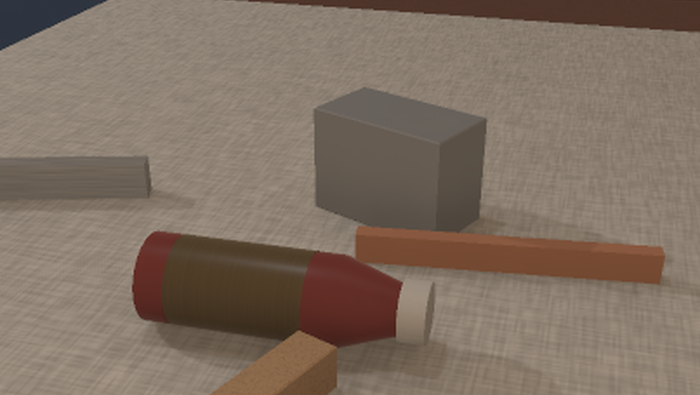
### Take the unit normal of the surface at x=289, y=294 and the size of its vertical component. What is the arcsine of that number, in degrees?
33 deg

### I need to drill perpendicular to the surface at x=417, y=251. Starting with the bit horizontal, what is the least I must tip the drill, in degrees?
0 deg

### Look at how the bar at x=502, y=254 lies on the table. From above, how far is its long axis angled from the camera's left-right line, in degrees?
8 deg

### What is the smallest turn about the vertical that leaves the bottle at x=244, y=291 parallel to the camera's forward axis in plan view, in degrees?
76 deg

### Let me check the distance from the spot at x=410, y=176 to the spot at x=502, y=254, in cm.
7 cm

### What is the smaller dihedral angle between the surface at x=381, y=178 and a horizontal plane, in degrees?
90 deg

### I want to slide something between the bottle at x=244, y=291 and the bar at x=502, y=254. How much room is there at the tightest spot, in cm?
5 cm

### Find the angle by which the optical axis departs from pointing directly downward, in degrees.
64 deg

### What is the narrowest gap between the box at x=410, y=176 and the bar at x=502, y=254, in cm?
1 cm

